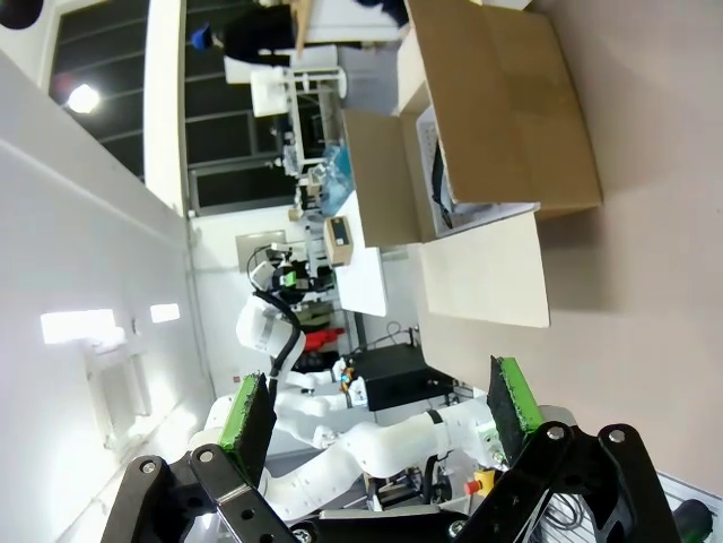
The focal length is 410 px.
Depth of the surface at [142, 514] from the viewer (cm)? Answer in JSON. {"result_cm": 7.7}
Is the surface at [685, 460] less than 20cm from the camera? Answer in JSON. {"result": false}
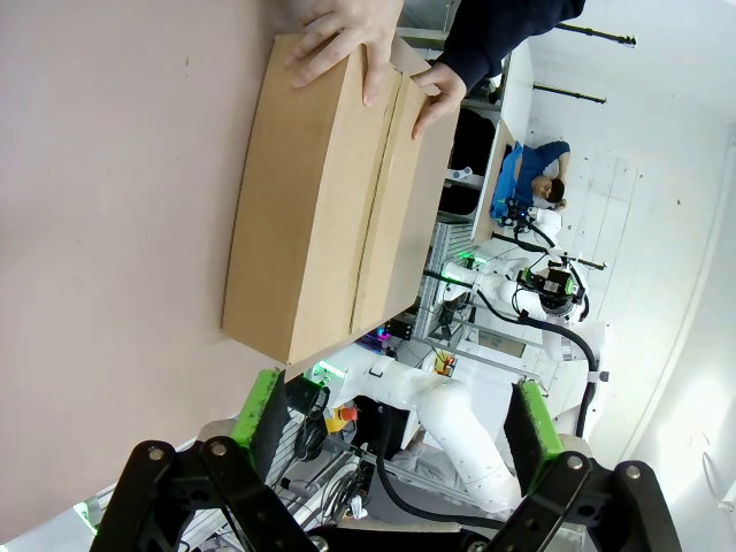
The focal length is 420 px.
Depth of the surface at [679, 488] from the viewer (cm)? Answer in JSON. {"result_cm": 209.1}
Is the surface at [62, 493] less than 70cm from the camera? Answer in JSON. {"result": true}
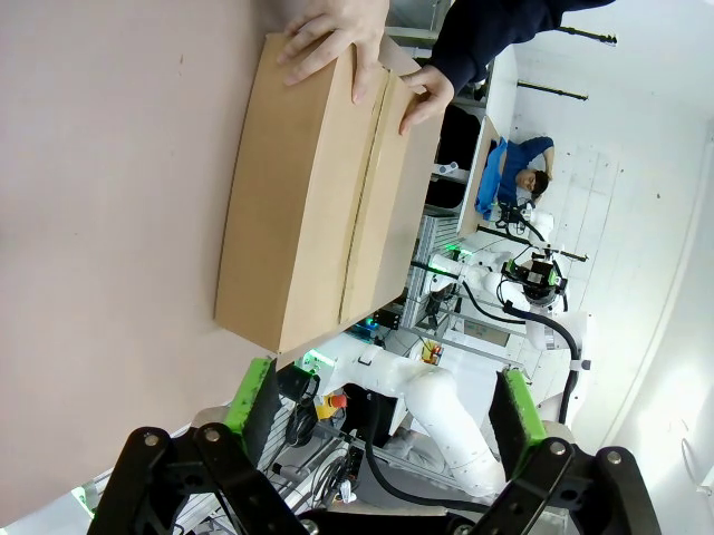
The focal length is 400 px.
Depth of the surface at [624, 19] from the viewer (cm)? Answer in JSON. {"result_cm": 228.9}
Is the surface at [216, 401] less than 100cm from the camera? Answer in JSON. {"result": true}
